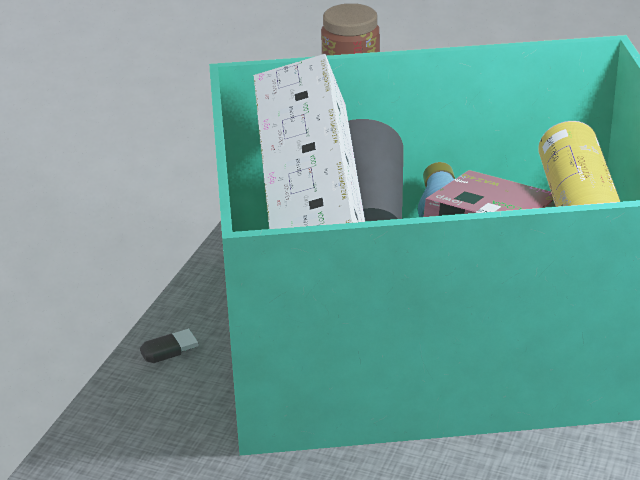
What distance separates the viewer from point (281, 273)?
1.051 metres

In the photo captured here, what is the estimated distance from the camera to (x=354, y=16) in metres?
1.571

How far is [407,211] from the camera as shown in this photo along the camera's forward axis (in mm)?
1381

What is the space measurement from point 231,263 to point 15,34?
9.324 ft

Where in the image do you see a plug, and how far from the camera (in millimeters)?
(168, 346), 1257 millimeters

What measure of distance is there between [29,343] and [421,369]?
62.14 inches

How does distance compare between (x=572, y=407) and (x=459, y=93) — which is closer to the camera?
(x=572, y=407)

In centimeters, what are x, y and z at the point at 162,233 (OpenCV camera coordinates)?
(-33.2, -1.4, 286.6)

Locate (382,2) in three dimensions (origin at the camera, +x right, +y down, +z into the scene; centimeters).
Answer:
(17.6, -66.8, 383.0)

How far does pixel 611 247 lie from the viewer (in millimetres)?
1069

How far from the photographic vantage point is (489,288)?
1079mm

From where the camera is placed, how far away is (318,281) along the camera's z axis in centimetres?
105.9

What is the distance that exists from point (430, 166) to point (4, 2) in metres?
2.834

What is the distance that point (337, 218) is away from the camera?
1076 millimetres

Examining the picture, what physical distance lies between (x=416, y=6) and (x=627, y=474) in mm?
2813

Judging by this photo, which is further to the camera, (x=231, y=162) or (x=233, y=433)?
(x=231, y=162)

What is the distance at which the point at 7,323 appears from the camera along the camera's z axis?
8.584ft

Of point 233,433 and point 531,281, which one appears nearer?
point 531,281
